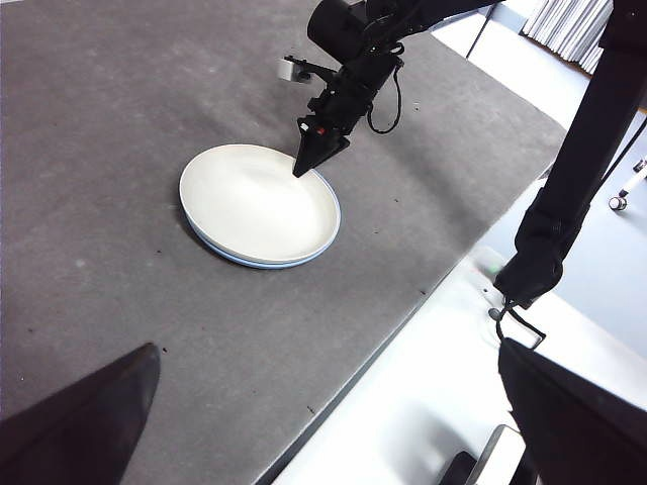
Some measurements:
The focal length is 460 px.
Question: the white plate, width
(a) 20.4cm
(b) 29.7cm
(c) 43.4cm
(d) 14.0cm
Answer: (a) 20.4cm

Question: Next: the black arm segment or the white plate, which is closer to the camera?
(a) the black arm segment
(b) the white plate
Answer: (a) the black arm segment

